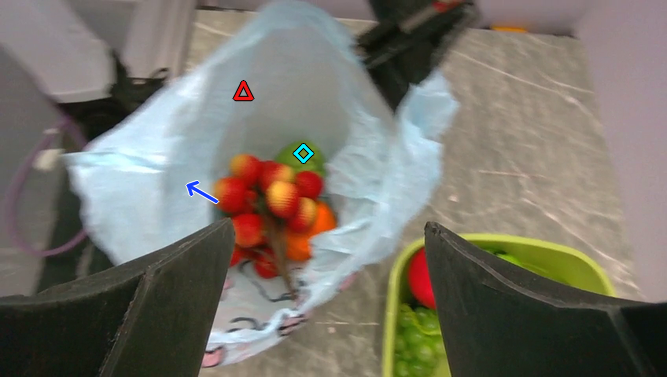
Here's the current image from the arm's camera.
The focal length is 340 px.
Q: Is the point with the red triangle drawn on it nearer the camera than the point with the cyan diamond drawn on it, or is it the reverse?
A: point with the red triangle drawn on it
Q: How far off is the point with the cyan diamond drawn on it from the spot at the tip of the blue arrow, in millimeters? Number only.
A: 161
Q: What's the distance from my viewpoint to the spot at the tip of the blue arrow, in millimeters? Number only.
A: 307
